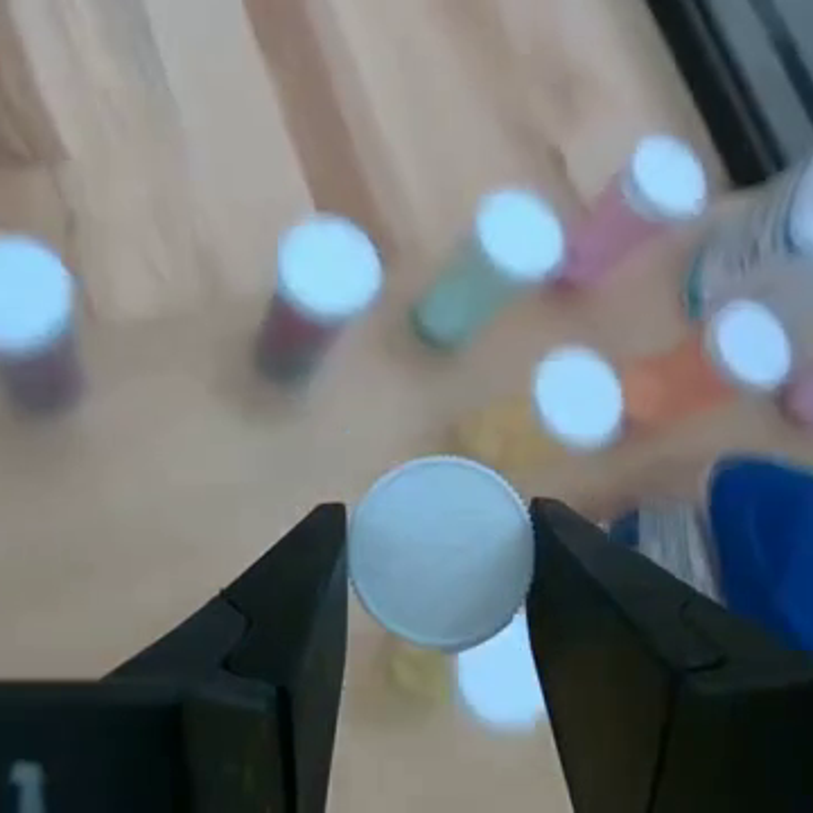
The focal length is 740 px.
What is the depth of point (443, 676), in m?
0.228
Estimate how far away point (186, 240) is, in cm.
29.3
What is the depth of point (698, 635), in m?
0.067
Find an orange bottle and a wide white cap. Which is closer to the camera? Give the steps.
Orange bottle: at (728, 360), depth ≈ 21.6 cm
Wide white cap: at (328, 283), depth ≈ 18.6 cm
Comparison: 18.6 < 21.6
Closer: wide white cap
